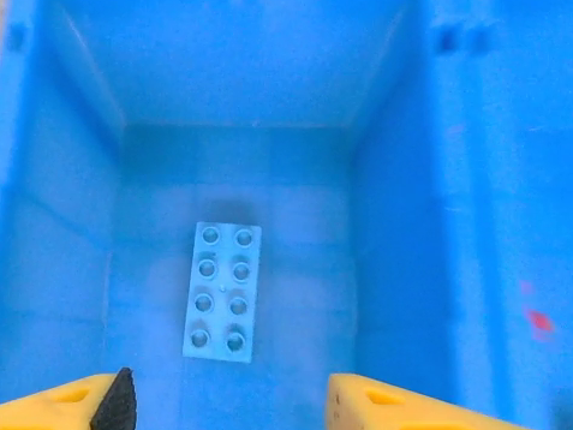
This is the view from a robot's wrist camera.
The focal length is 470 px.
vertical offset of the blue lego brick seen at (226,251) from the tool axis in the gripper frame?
Down by 3.6cm.
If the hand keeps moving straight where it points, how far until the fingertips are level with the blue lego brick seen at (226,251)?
12.5cm.
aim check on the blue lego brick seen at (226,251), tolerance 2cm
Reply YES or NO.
NO.
